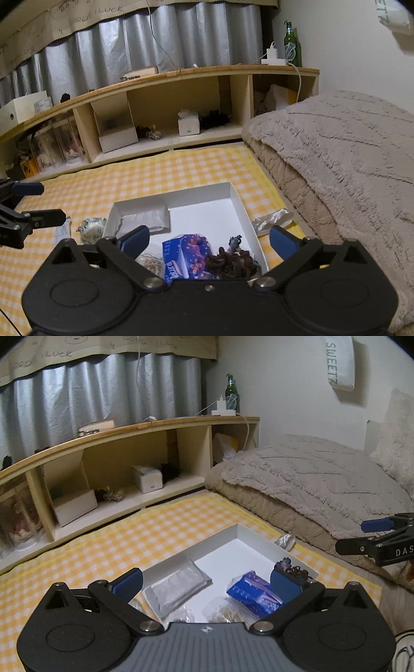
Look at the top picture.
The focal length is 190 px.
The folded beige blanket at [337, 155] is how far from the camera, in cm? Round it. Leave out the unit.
35

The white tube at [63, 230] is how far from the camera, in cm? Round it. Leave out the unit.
43

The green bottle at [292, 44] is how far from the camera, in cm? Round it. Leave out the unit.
71

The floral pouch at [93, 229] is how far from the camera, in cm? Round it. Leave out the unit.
40

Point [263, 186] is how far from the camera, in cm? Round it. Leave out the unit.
55

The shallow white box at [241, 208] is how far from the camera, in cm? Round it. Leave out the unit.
43

